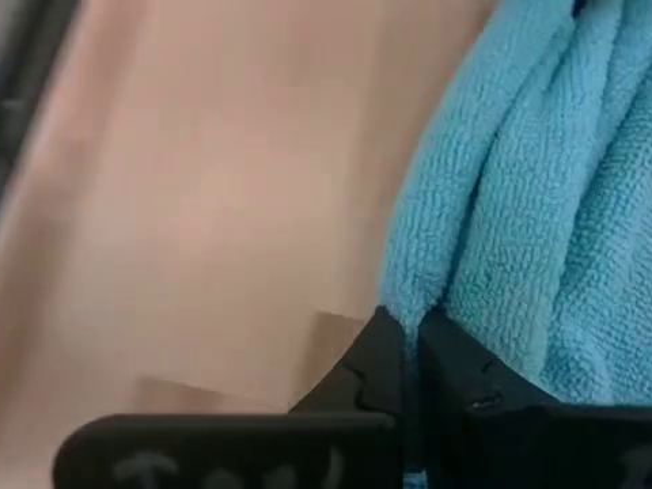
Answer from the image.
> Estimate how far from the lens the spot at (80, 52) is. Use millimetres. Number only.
143
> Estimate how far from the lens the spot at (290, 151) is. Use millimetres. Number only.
127
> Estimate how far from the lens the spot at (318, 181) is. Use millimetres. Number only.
124
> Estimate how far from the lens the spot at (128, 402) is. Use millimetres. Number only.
117
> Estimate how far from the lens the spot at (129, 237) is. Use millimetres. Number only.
127
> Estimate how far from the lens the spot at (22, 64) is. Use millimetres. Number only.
144
